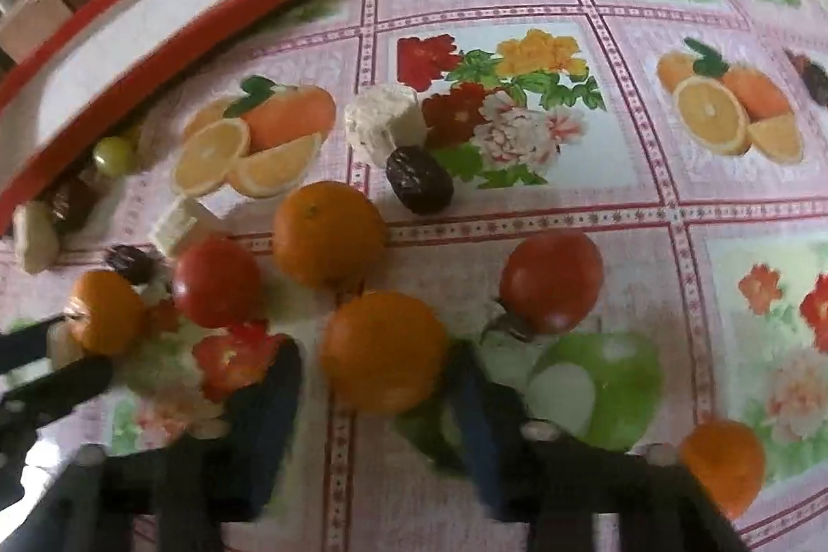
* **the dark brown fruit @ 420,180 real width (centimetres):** 2
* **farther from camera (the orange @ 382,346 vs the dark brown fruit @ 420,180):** dark brown fruit
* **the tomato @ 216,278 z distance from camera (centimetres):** 13
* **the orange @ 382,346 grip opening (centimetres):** 3
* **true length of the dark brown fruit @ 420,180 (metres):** 0.03
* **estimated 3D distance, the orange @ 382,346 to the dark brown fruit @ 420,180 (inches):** 2
